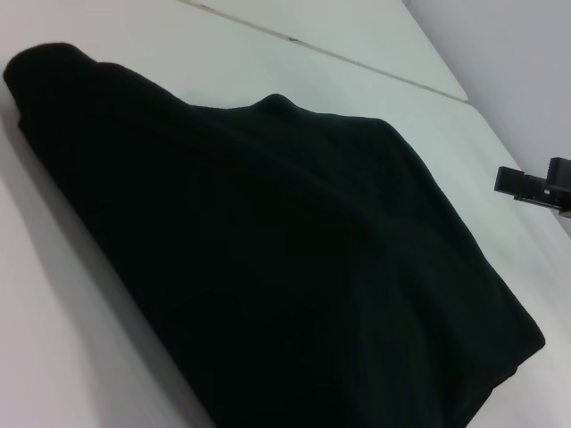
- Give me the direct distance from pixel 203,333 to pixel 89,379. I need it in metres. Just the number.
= 0.048
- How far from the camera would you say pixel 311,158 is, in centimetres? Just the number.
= 34.8
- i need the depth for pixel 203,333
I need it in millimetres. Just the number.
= 218
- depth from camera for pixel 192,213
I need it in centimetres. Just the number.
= 23.3
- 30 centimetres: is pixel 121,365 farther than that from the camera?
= No
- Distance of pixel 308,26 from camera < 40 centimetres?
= No
